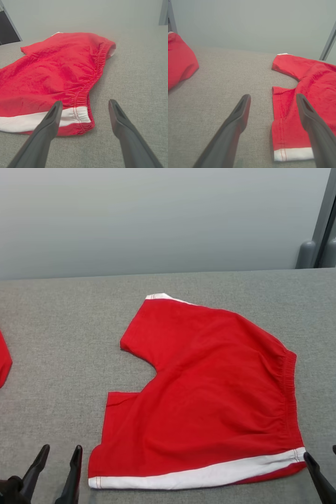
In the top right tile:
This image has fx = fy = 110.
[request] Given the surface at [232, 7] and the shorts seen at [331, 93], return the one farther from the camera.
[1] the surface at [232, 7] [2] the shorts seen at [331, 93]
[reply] [1]
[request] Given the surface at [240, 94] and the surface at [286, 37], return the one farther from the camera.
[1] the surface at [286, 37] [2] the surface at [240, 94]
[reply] [1]
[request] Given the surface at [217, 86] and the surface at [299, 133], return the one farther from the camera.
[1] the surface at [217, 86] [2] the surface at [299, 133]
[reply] [1]
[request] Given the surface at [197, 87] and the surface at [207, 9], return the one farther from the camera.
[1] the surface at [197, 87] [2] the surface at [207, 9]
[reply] [2]
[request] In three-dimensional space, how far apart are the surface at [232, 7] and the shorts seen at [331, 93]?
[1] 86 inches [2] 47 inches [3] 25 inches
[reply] [3]
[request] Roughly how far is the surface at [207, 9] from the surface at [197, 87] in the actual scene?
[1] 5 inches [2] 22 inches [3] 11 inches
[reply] [2]
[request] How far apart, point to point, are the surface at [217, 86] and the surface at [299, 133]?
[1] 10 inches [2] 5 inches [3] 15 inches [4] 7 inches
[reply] [4]
